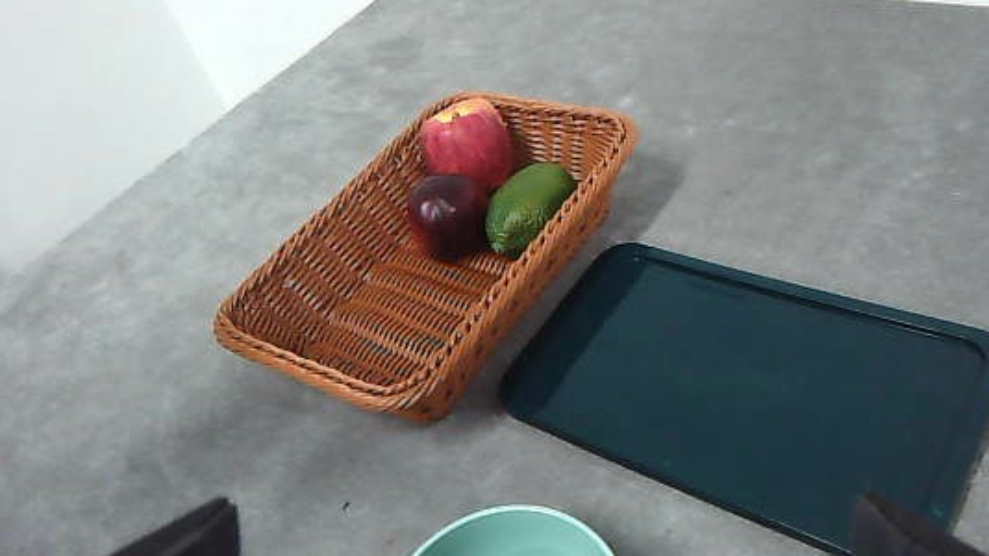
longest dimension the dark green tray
0.273 m.

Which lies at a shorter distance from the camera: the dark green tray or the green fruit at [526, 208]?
The dark green tray.

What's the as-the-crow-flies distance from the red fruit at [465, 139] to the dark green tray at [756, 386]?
0.283 m.

